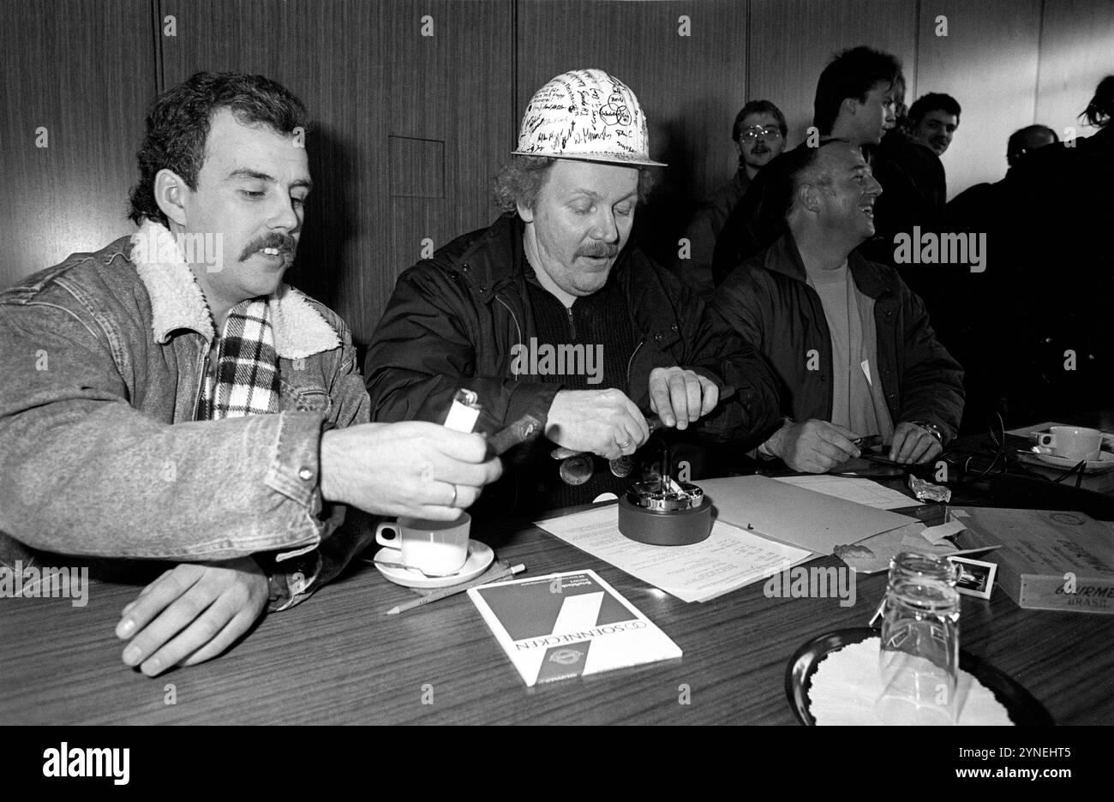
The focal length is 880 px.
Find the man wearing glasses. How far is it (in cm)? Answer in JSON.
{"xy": [714, 212], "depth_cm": 256.6}
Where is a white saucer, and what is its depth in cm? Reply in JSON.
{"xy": [427, 583], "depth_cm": 93.6}
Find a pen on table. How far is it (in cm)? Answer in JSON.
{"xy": [457, 589], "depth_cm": 93.4}
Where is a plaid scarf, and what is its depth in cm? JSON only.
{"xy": [242, 367], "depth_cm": 116.9}
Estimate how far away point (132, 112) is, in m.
1.721
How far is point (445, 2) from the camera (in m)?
2.057
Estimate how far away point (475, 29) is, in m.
2.114
